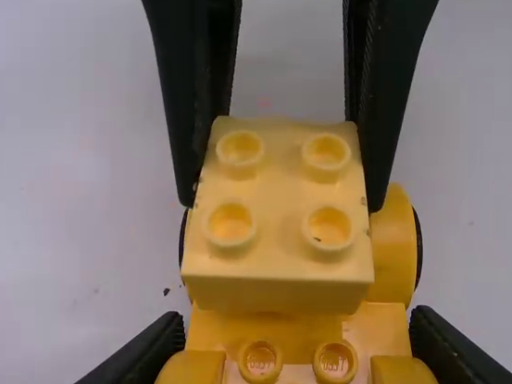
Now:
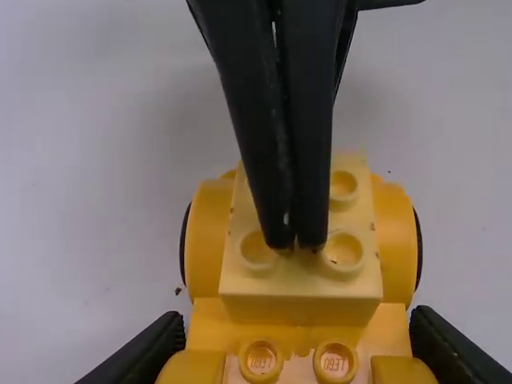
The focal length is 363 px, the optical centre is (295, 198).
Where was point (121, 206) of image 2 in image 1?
[114, 211]
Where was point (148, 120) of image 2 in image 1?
[140, 125]
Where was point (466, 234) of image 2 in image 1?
[457, 231]
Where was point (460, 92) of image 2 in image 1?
[449, 91]
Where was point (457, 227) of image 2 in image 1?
[448, 224]
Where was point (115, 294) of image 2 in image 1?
[109, 299]
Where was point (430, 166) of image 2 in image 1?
[421, 164]
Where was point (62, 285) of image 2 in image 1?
[55, 291]
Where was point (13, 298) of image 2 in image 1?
[6, 305]
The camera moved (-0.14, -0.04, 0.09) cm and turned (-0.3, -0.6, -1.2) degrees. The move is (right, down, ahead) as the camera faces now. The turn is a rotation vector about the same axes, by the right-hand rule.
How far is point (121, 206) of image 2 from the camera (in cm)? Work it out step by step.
Same point in image 1: (114, 211)
Lens distortion: small
Without the rotation = (114, 211) rotated by (0.3, 0.6, 1.2) degrees = (119, 205)
Shift in x = 119 - 121 = -2 px, too small to triangulate
Depth ~ 12.5 cm
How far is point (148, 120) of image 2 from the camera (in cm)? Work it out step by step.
Same point in image 1: (140, 125)
Lens distortion: small
Without the rotation = (140, 125) rotated by (0.3, 0.6, 1.2) degrees = (146, 120)
Shift in x = 146 - 148 = -2 px, too small to triangulate
Depth ~ 14.9 cm
